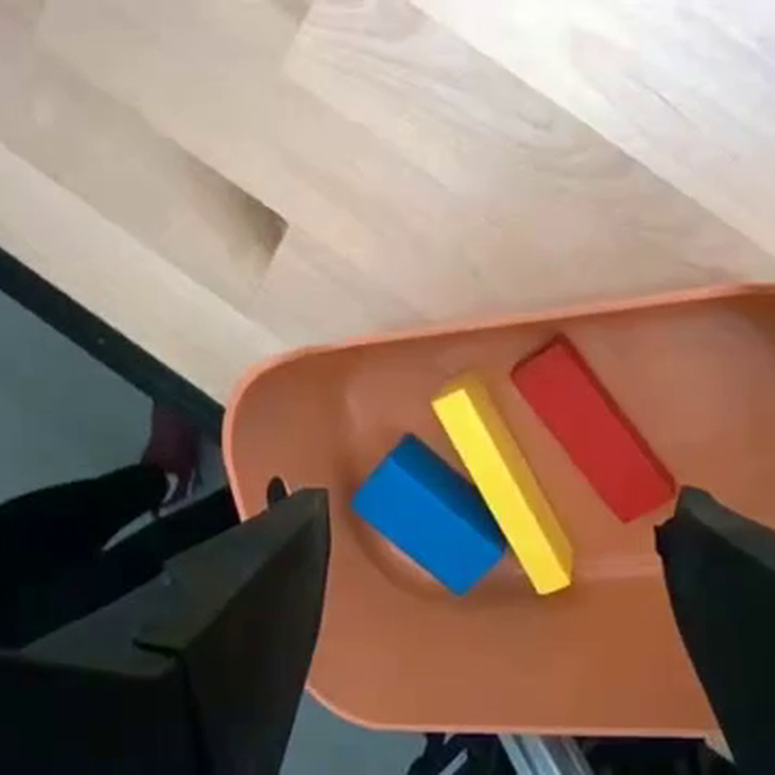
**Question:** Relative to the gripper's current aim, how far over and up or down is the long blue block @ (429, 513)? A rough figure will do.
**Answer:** 0.01 m left / 0.09 m down

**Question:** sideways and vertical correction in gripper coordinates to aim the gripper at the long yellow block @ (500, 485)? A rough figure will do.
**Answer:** 0.01 m right / 0.07 m down

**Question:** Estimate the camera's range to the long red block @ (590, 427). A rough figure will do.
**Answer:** 0.27 m

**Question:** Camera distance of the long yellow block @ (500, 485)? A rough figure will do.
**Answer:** 0.27 m

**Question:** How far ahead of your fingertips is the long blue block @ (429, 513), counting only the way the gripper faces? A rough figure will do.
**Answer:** 0.15 m

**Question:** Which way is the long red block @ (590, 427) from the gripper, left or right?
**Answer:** right

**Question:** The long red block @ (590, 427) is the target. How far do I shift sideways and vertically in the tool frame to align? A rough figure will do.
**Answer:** 0.05 m right / 0.05 m down

